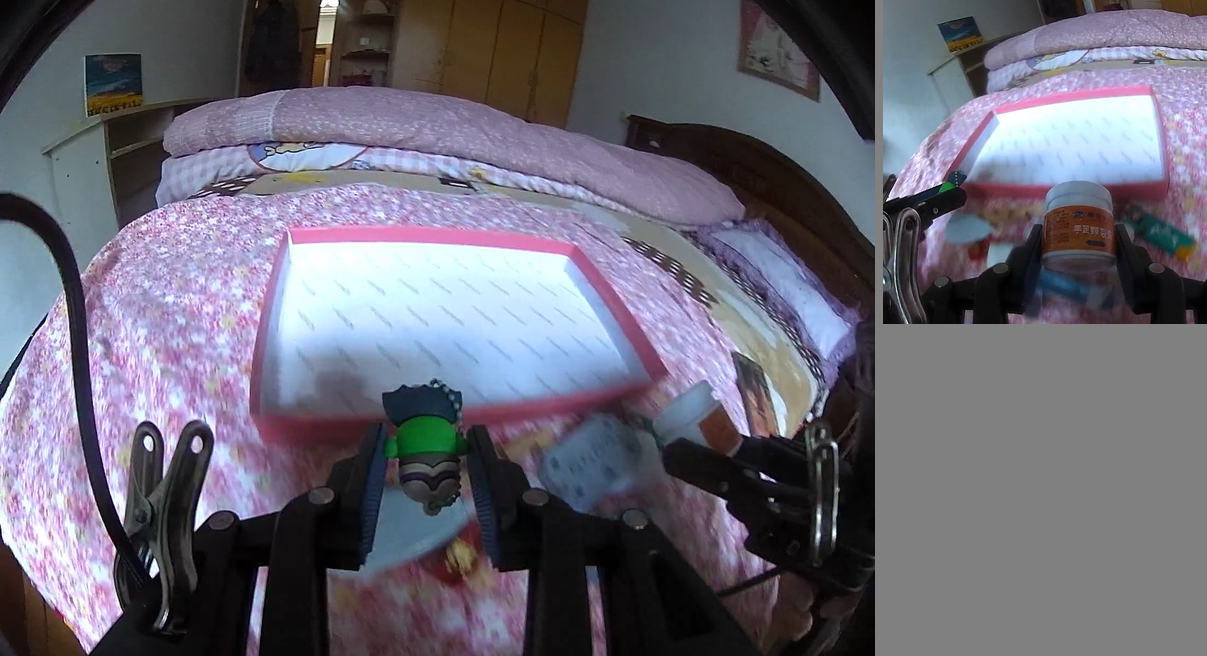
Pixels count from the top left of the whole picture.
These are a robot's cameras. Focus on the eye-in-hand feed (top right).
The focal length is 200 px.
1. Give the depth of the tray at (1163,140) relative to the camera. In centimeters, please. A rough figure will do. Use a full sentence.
The distance between the lens and the tray at (1163,140) is 19 centimeters.
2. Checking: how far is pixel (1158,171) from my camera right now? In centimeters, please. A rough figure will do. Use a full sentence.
Pixel (1158,171) sits 19 centimeters from the camera.
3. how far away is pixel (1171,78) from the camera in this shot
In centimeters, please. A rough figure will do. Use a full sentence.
The depth of pixel (1171,78) is 37 centimeters.
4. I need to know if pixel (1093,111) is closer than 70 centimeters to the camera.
yes
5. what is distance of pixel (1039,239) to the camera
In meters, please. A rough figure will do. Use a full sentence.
The distance from the camera to pixel (1039,239) is 0.10 meters.
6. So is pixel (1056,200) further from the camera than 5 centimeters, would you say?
yes
